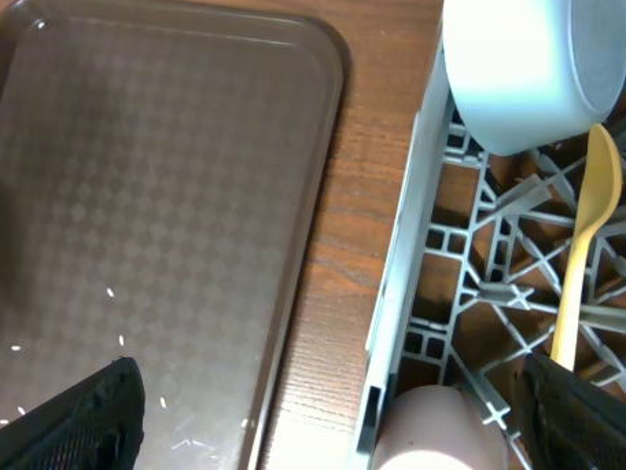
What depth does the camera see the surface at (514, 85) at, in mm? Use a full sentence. The camera sees the surface at (514, 85) at a depth of 194 mm.
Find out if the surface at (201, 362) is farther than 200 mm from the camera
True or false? true
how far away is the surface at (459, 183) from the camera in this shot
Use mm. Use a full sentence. From the viewpoint of this photo, the surface at (459, 183) is 293 mm away.
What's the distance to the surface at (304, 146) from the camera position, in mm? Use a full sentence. The estimated depth of the surface at (304, 146) from the camera is 318 mm.
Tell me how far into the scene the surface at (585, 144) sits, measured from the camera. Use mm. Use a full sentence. The camera depth at the surface at (585, 144) is 270 mm.
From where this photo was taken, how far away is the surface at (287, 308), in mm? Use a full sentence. The surface at (287, 308) appears at a camera distance of 302 mm.
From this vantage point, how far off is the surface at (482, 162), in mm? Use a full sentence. The surface at (482, 162) is at a depth of 280 mm.
